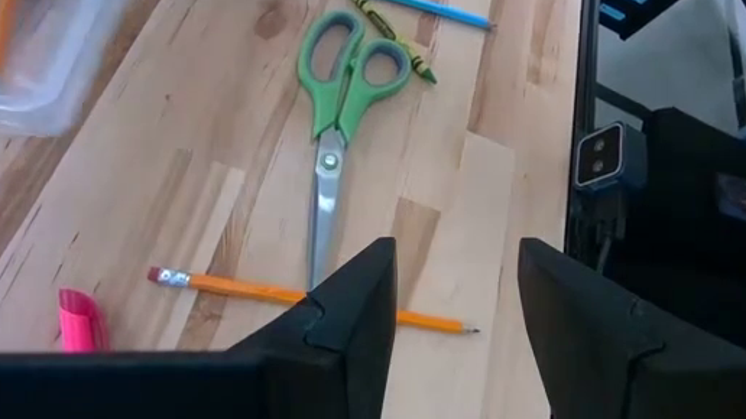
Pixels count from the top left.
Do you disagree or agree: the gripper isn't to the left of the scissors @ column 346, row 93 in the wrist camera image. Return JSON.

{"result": "agree"}

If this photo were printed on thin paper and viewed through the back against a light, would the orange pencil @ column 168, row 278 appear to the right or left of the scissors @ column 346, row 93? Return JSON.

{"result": "right"}

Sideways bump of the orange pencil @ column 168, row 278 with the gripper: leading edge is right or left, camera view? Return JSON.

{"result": "left"}

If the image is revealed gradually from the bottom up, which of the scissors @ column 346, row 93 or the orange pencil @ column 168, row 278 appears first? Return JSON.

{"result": "the orange pencil"}

